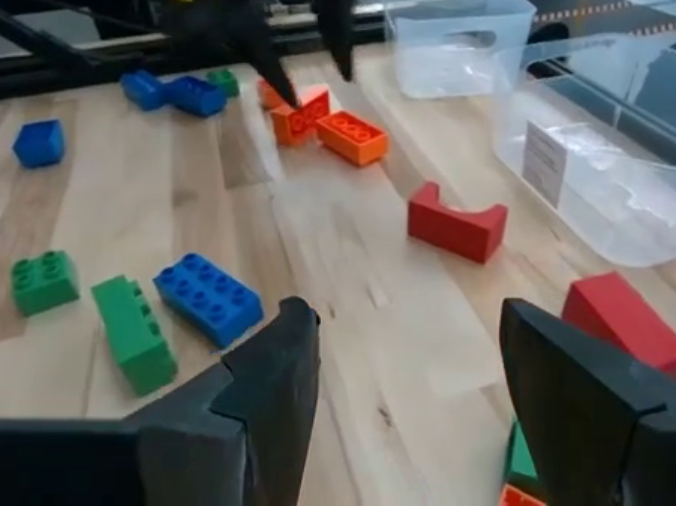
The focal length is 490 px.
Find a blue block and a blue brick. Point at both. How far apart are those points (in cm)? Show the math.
Blue block: pixel (201, 294), depth ≈ 28.3 cm
Blue brick: pixel (195, 96), depth ≈ 50.4 cm
Offset across the image ≈ 19.9 cm
Depth offset = 50.4 - 28.3 = 22.1 cm
Total distance = √(offset across the image² + depth offset²) = √(19.9² + 22.1²) = 29.7 cm
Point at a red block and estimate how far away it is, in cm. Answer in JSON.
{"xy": [609, 310], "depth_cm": 25.0}
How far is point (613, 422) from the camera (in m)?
0.065
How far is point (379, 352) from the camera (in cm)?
27.1
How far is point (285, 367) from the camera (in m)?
0.079
